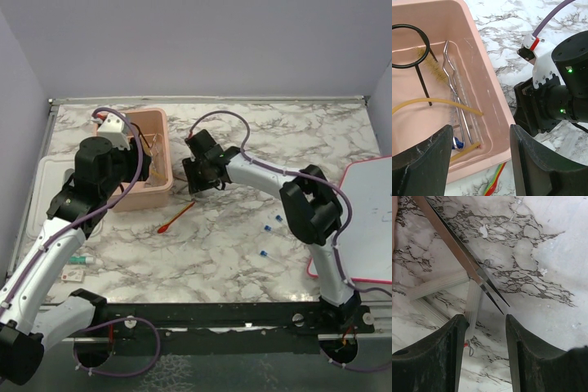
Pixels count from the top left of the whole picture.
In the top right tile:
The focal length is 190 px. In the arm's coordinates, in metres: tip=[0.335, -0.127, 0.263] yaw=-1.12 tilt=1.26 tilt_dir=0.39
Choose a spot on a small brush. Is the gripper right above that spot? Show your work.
Small brush: pixel (432, 66)
Going straight down, the gripper lands at: (463, 158)
Offset right in the image ≈ -0.077 m
Offset up in the image ≈ 0.178 m
Image right, in the arm's axes = (cos(yaw), sin(yaw)) = (cos(-1.12), sin(-1.12)) = (0.436, -0.900)
Image up, in the arm's axes = (-sin(yaw), cos(yaw)) = (0.900, 0.436)
Move = offset right × image right + offset up × image up = -0.077 × (0.436, -0.900) + 0.178 × (0.900, 0.436) = (0.127, 0.147) m
New position = tip + move = (0.335, -0.127) + (0.127, 0.147) = (0.462, 0.020) m
Distance to move = √(0.127² + 0.147²) = 0.194 m
Lined up (within 0.02 m)? 0.194 ≥ 0.02, so no
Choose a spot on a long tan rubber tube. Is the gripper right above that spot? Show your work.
Long tan rubber tube: pixel (402, 104)
Going straight down, the gripper lands at: (463, 158)
Offset right in the image ≈ -0.117 m
Offset up in the image ≈ 0.089 m
Image right, in the arm's axes = (cos(yaw), sin(yaw)) = (cos(-1.12), sin(-1.12)) = (0.436, -0.900)
Image up, in the arm's axes = (-sin(yaw), cos(yaw)) = (0.900, 0.436)
Move = offset right × image right + offset up × image up = -0.117 × (0.436, -0.900) + 0.089 × (0.900, 0.436) = (0.029, 0.144) m
New position = tip + move = (0.335, -0.127) + (0.029, 0.144) = (0.364, 0.017) m
Distance to move = √(0.029² + 0.144²) = 0.147 m
Lined up (within 0.02 m)? 0.147 ≥ 0.02, so no
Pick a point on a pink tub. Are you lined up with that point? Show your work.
Pink tub: pixel (483, 81)
Going straight down, the gripper lands at: (463, 158)
Offset right in the image ≈ 0.020 m
Offset up in the image ≈ 0.116 m
Image right, in the arm's axes = (cos(yaw), sin(yaw)) = (cos(-1.12), sin(-1.12)) = (0.436, -0.900)
Image up, in the arm's axes = (-sin(yaw), cos(yaw)) = (0.900, 0.436)
Move = offset right × image right + offset up × image up = 0.020 × (0.436, -0.900) + 0.116 × (0.900, 0.436) = (0.113, 0.033) m
New position = tip + move = (0.335, -0.127) + (0.113, 0.033) = (0.448, -0.094) m
Distance to move = √(0.113² + 0.033²) = 0.118 m
Lined up (within 0.02 m)? 0.118 ≥ 0.02, so no
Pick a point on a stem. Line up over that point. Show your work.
Stem: pixel (402, 45)
Going straight down, the gripper lands at: (463, 158)
Offset right in the image ≈ -0.136 m
Offset up in the image ≈ 0.212 m
Image right, in the arm's axes = (cos(yaw), sin(yaw)) = (cos(-1.12), sin(-1.12)) = (0.436, -0.900)
Image up, in the arm's axes = (-sin(yaw), cos(yaw)) = (0.900, 0.436)
Move = offset right × image right + offset up × image up = -0.136 × (0.436, -0.900) + 0.212 × (0.900, 0.436) = (0.132, 0.215) m
New position = tip + move = (0.335, -0.127) + (0.132, 0.215) = (0.467, 0.088) m
Distance to move = √(0.132² + 0.215²) = 0.252 m
Lined up before moving (within 0.02 m)? 0.252 ≥ 0.02, so no
